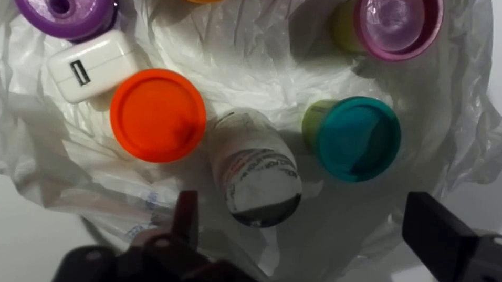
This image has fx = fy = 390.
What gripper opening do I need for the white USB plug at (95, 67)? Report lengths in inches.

1.1 in

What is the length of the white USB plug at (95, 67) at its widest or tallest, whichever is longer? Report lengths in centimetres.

4.3 cm

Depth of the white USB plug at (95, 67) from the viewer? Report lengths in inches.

8.0 in

